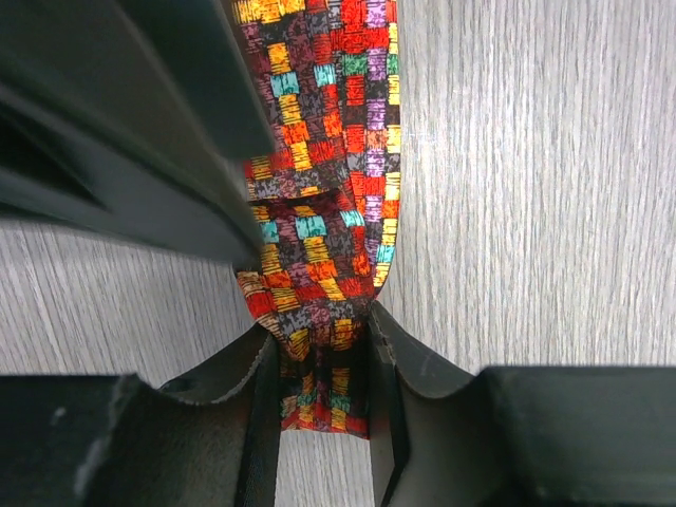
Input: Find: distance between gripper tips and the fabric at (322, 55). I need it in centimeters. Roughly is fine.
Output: Approximately 8 centimeters.
